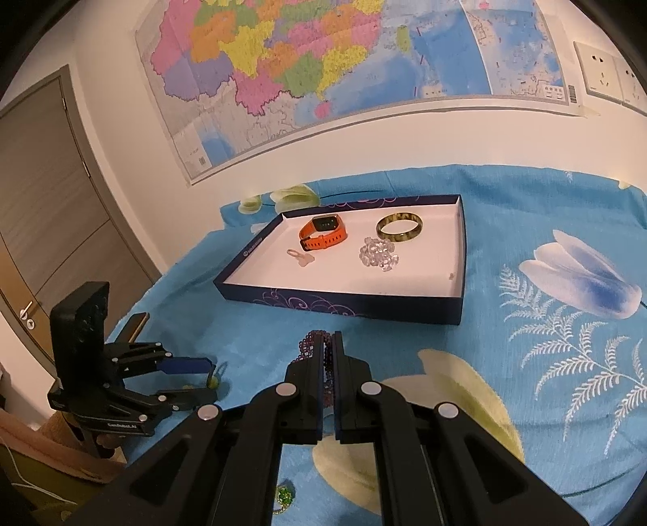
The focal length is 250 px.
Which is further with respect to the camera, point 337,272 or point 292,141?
point 292,141

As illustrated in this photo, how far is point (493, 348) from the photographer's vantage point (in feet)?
0.490

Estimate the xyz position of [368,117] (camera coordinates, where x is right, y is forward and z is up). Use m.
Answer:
(0.071, 0.334, 0.262)

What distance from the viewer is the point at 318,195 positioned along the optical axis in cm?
45.8

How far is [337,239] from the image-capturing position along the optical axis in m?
0.328

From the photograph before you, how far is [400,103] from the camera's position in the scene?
294 mm

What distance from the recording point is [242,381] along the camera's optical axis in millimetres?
210

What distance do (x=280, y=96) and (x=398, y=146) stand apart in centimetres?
23.7

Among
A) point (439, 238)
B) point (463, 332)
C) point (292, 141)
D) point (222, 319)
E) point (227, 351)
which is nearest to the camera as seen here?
point (463, 332)

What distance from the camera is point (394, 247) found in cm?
28.5

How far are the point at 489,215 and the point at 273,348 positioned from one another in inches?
12.06

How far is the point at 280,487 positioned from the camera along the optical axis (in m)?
0.122

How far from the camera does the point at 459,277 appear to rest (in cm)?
20.0

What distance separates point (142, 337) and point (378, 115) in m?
0.540

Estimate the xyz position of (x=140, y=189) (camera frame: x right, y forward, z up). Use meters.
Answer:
(-0.840, 0.840, 0.410)

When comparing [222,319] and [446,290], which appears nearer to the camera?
[446,290]

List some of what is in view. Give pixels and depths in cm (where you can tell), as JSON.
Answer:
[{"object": "door", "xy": [44, 211]}, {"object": "tray", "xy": [343, 302], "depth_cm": 21.7}]

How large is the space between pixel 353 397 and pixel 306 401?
1.6cm
